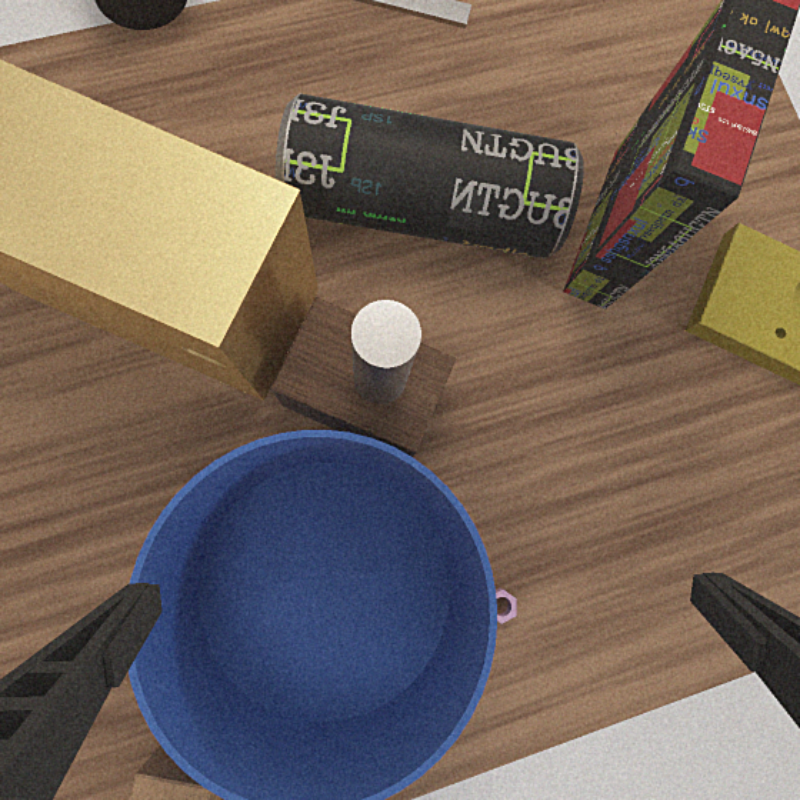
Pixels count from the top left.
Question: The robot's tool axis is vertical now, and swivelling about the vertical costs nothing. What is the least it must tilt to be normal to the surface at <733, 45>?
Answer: Approx. 0°.

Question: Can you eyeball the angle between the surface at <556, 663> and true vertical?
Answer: Approx. 90°.

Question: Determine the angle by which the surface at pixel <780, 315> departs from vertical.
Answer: Approx. 90°.

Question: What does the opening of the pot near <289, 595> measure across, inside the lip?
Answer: Approx. 12 cm.

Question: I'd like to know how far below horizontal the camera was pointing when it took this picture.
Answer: Approx. 79°.

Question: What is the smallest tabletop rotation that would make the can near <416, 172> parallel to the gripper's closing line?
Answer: Approx. 10°.

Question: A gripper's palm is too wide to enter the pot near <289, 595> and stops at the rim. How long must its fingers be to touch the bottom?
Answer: Approx. 7 cm.

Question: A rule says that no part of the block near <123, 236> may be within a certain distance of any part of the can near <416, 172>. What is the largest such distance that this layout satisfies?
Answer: Approx. 2 cm.

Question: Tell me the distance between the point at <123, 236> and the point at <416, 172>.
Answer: Approx. 12 cm.

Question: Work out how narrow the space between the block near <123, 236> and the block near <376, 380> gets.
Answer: Approx. 1 cm.

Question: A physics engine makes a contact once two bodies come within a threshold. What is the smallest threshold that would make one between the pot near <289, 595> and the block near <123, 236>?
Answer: Approx. 3 cm.

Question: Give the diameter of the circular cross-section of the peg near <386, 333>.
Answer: Approx. 2 cm.

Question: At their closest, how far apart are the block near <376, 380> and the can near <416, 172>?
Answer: Approx. 4 cm.

